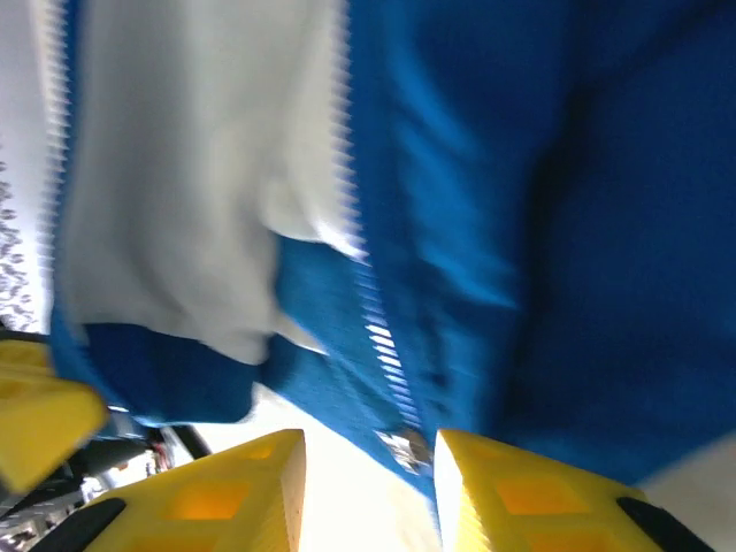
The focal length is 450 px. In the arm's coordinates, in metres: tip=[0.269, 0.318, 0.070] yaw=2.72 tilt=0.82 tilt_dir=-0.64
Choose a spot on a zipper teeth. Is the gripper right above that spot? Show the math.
Zipper teeth: pixel (380, 334)
Going straight down, the gripper lands at: (462, 393)
Gap right in the picture ≈ -0.025 m
Gap up in the picture ≈ 0.011 m
Picture right, in the arm's axes = (cos(yaw), sin(yaw)) = (cos(2.72), sin(2.72)) = (-0.912, 0.409)
Picture up, in the arm's axes = (-sin(yaw), cos(yaw)) = (-0.409, -0.912)
Move = gap right × picture right + gap up × picture up = -0.025 × (-0.912, 0.409) + 0.011 × (-0.409, -0.912) = (0.018, -0.020) m
Target = tip + move = (0.269, 0.318) + (0.018, -0.020) = (0.287, 0.298) m
Length of the move = √(0.018² + (-0.020)²) = 0.027 m
Lined up (within 0.02 m)? 0.027 ≥ 0.02, so no
